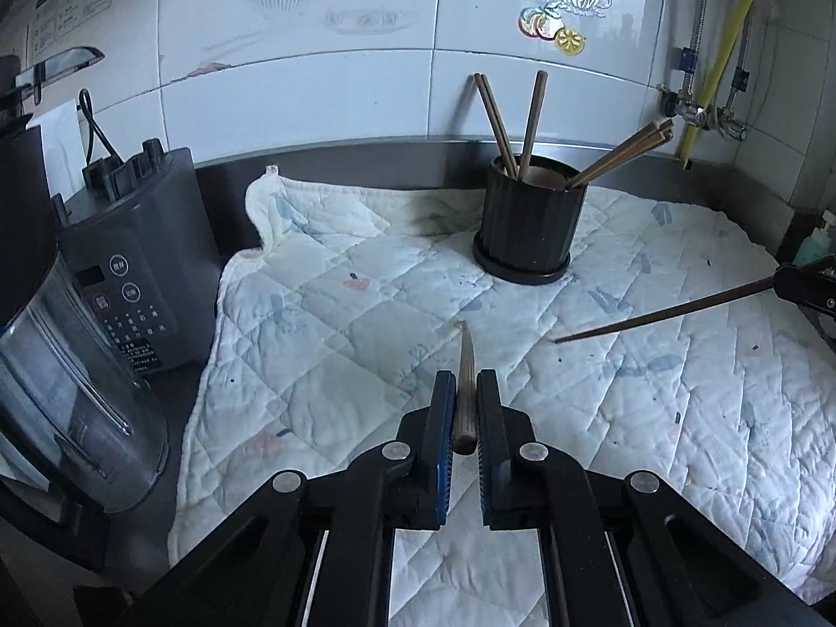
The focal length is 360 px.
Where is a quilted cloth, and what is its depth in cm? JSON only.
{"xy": [336, 332], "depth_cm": 29.6}
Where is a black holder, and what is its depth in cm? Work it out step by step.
Pixel: (521, 242)
Opposite edges: (483, 210), (575, 229)
Span in the image = sqrt((575 - 483)**2 + (229 - 210)**2) = 94 px
Actual span ~ 9.8 cm
Depth = focal length * actual span / span in the image = 360 * 9.8 / 94 = 37.5 cm
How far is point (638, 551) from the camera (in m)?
0.050
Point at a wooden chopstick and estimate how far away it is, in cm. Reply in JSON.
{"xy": [483, 84], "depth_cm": 37.3}
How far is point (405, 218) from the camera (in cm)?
42.3
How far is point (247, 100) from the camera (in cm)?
30.7
